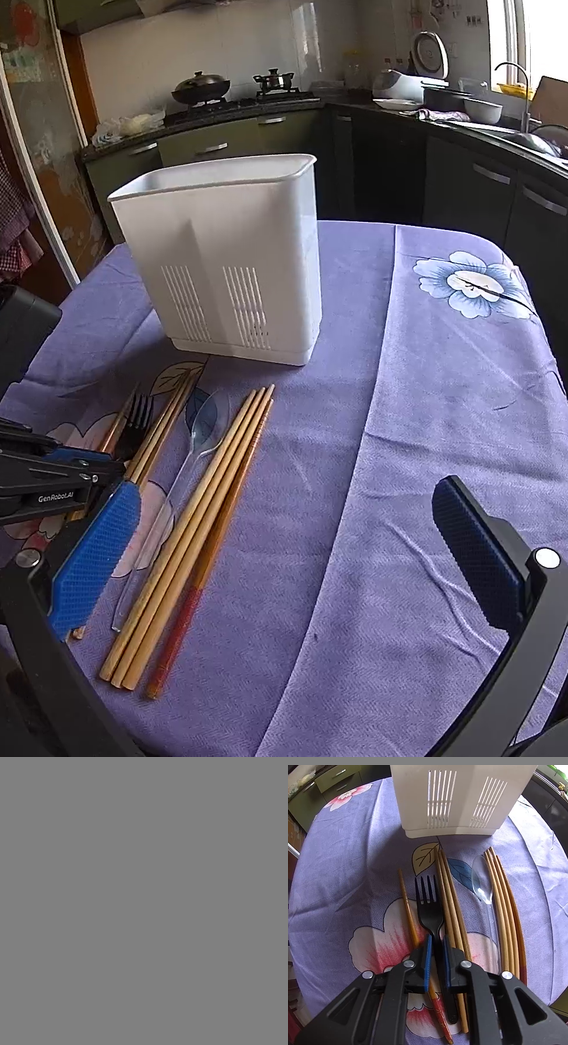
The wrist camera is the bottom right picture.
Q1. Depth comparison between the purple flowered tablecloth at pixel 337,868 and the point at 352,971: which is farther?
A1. The purple flowered tablecloth at pixel 337,868

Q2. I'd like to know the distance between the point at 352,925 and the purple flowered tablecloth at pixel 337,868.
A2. 8.8 cm

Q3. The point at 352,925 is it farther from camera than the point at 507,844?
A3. No

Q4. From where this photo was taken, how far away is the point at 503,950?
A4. 12.4 cm

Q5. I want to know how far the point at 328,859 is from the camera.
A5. 15.7 cm

